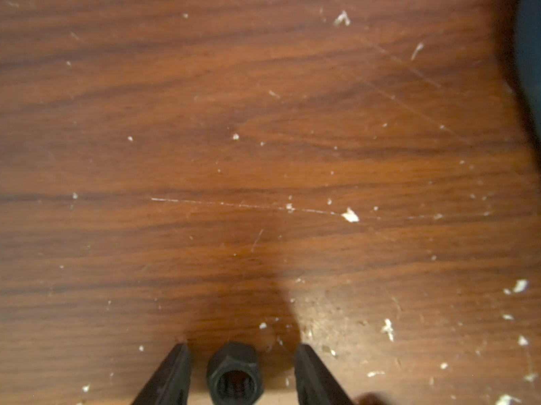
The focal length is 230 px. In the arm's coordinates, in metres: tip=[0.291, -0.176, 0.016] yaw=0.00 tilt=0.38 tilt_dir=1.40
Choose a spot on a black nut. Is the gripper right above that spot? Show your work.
Black nut: pixel (234, 377)
Where the gripper would land: (240, 349)
Gap right in the picture ≈ -0.003 m
Gap up in the picture ≈ -0.009 m
Picture right, in the arm's axes = (cos(yaw), sin(yaw)) = (cos(0.00), sin(0.00)) = (1.000, 0.000)
Picture up, in the arm's axes = (-sin(yaw), cos(yaw)) = (0.000, 1.000)
Move = gap right × picture right + gap up × picture up = -0.003 × (1.000, 0.000) + (-0.009) × (0.000, 1.000) = (-0.003, -0.009) m
New position = tip + move = (0.291, -0.176) + (-0.003, -0.009) = (0.288, -0.185) m
Distance to move = √((-0.003)² + (-0.009)²) = 0.009 m
Lined up (within 0.02 m)? 0.009 < 0.02, so yes
